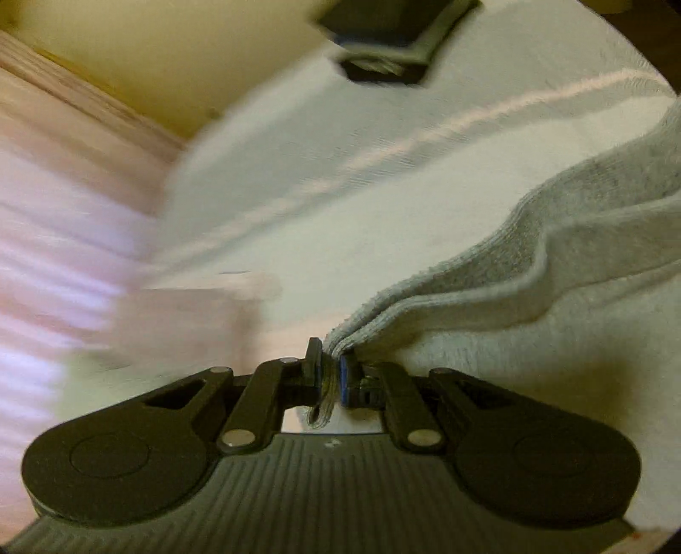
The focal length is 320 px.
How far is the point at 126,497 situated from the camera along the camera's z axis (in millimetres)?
40

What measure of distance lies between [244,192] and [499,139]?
0.592m

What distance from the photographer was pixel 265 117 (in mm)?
839

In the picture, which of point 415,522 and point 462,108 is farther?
point 462,108

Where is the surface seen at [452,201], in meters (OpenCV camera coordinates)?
(0.171, -0.109, 0.421)

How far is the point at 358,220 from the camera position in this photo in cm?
51.2

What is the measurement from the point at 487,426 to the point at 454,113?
0.529m

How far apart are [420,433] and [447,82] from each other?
603 mm

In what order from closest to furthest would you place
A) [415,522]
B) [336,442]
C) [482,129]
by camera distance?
[415,522] < [336,442] < [482,129]

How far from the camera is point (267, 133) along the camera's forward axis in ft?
2.607

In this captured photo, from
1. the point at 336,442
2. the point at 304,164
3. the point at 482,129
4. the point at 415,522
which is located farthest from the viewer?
the point at 304,164

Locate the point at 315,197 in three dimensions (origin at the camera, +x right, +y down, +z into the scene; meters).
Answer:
(-0.031, -0.153, 0.592)

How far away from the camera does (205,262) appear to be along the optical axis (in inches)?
30.30

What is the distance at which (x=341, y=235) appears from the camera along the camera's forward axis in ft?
1.720

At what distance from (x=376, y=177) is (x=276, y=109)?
0.493m

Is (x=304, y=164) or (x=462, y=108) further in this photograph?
(x=304, y=164)

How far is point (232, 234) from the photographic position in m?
0.729

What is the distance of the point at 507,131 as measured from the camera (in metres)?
0.391

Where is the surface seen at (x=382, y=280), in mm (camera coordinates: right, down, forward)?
(71, 3, 448)

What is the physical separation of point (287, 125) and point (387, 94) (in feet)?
0.965

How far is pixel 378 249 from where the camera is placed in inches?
18.52

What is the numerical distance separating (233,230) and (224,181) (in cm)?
21.8

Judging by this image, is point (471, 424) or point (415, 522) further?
point (471, 424)
